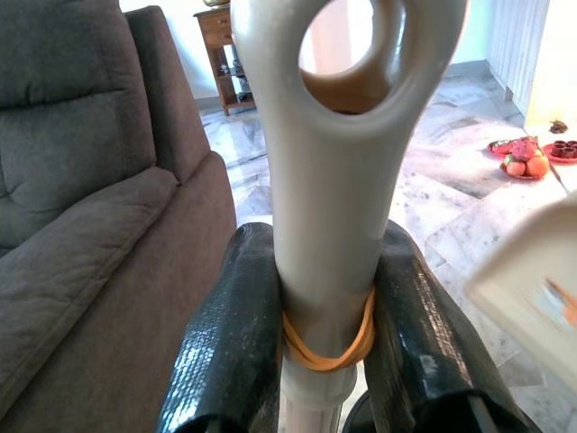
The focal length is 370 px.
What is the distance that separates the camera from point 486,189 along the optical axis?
4.788 ft

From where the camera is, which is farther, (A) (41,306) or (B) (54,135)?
(B) (54,135)

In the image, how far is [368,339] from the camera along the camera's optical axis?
0.07 m

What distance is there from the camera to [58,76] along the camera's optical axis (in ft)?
2.57

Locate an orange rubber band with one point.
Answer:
[325, 363]

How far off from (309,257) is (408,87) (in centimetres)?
3.5

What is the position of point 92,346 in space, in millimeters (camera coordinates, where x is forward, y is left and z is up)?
(582, 318, -206)

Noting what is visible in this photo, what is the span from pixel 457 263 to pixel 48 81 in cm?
121.0

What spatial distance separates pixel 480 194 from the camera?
1441 millimetres

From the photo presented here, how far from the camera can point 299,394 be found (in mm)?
96

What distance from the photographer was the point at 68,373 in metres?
0.54

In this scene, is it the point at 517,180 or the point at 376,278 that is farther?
the point at 517,180

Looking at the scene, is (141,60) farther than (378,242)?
Yes

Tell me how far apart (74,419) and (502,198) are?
1462 millimetres

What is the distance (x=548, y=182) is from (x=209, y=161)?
50.68 inches

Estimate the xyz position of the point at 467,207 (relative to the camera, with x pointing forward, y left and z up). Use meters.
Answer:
(1.394, -0.667, 0.038)

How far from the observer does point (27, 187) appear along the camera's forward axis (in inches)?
33.29

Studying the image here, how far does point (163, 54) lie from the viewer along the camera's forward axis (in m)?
0.86
